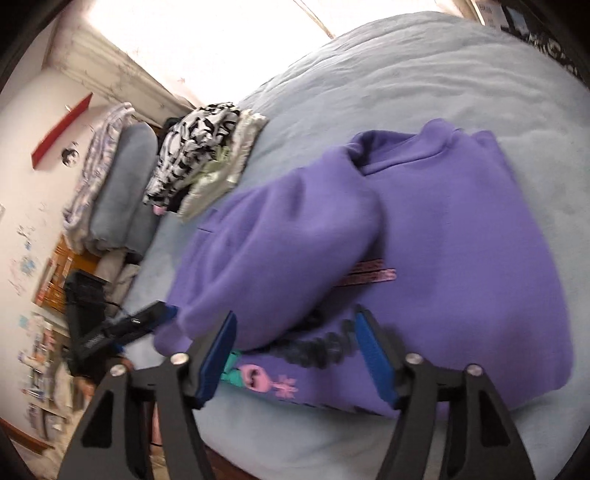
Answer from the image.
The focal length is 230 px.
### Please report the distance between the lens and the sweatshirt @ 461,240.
5.5 inches.

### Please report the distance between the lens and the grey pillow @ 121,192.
27.2 inches.

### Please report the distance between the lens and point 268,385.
6.7 inches.

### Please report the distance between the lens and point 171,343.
11.0 inches.

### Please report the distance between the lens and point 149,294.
21.9 inches.

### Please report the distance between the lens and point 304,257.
6.3 inches.

